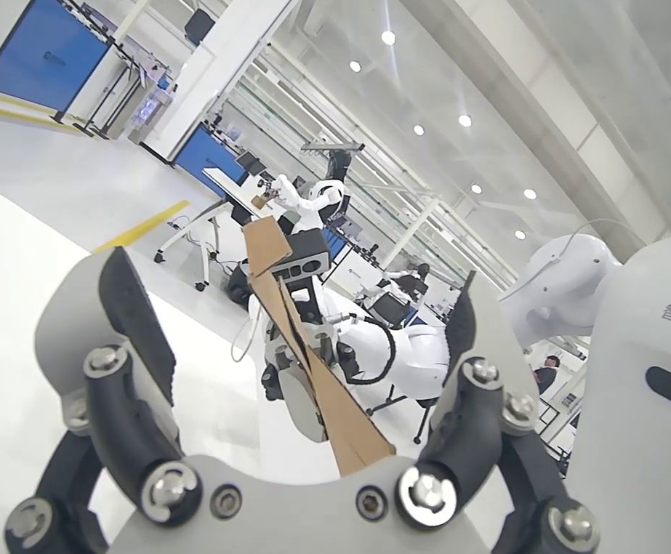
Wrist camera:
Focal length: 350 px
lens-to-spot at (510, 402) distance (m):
0.09
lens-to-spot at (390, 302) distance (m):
4.14
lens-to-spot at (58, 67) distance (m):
2.77
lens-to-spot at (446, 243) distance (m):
6.47
